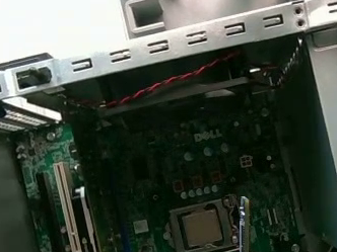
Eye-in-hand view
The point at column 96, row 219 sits 31 centimetres from the camera.
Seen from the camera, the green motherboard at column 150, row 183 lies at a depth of 38 centimetres.
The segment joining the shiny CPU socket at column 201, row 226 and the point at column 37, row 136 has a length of 18 centimetres.
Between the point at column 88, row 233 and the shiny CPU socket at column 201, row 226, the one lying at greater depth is the shiny CPU socket at column 201, row 226.
